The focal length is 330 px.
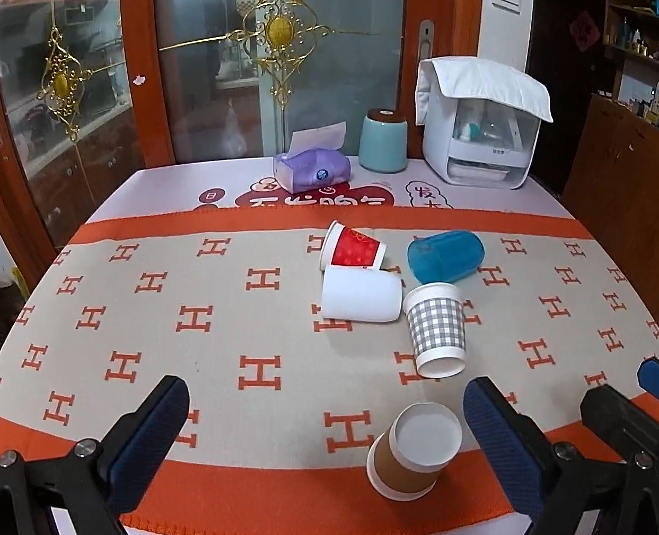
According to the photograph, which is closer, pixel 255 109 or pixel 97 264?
pixel 97 264

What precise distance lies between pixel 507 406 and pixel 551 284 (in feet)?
1.609

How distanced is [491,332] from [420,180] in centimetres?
43.7

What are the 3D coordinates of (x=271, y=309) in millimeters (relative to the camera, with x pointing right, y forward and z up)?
(-73, 408, -53)

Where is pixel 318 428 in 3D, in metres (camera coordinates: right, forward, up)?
(-0.010, 0.290, -0.156)

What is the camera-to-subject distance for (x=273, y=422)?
292 millimetres

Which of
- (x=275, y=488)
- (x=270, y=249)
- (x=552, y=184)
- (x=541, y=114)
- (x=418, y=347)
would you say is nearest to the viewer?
(x=275, y=488)

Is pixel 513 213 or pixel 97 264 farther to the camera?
pixel 513 213

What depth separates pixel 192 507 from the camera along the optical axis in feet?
0.709

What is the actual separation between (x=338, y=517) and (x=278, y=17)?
0.900 meters

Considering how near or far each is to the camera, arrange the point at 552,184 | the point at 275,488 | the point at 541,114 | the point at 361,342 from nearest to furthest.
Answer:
the point at 275,488 < the point at 361,342 < the point at 541,114 < the point at 552,184

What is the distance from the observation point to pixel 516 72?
552 mm

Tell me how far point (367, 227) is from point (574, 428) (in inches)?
17.54

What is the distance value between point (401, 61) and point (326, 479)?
0.852 m

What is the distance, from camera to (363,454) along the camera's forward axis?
0.269 metres

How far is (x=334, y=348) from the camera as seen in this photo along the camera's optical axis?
365mm

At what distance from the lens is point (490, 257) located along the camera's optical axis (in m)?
0.507

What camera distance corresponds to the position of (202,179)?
707 mm

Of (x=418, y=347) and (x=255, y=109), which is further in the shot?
(x=255, y=109)

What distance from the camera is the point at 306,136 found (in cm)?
58.5

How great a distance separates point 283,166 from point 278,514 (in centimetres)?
58.3

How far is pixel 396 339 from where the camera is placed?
37.6 cm

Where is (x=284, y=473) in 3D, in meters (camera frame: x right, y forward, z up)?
(-0.040, 0.253, -0.187)
